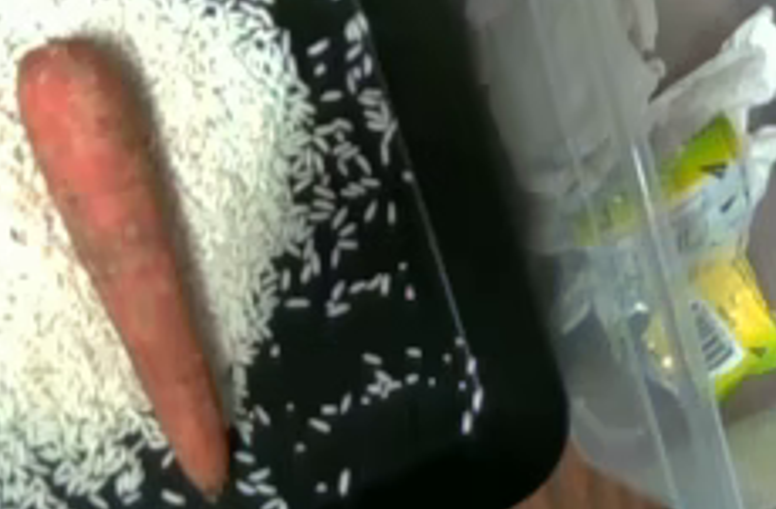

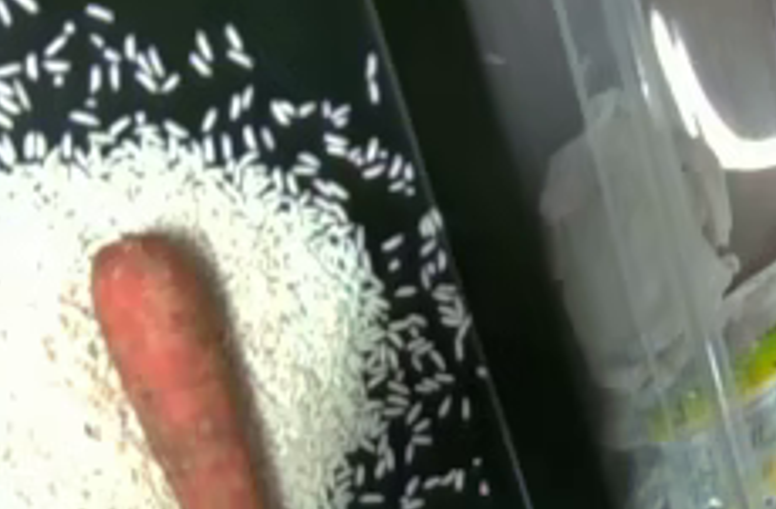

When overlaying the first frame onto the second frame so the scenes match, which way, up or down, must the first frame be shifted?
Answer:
down
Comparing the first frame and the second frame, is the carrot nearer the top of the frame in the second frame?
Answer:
no
